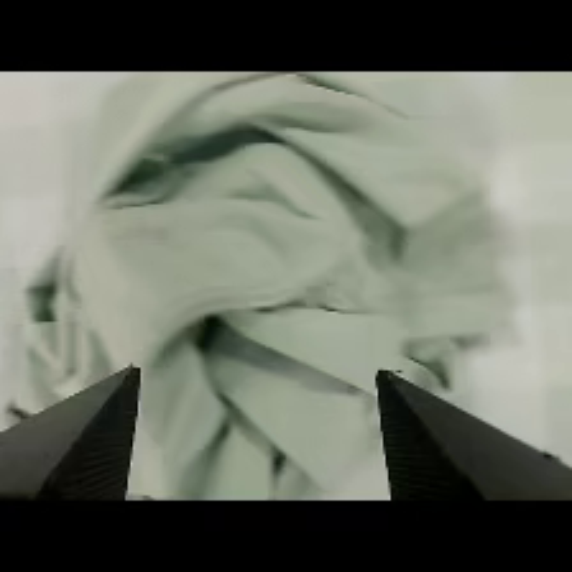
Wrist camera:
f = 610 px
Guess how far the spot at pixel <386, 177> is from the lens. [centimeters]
30.1
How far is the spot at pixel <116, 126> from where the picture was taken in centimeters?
31.3
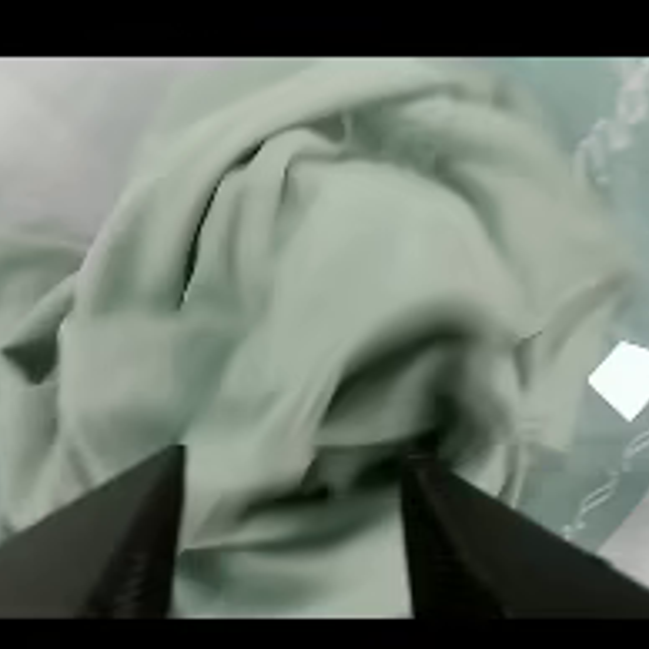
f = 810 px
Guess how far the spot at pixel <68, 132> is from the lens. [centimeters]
31.1
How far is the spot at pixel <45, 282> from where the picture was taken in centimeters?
31.7
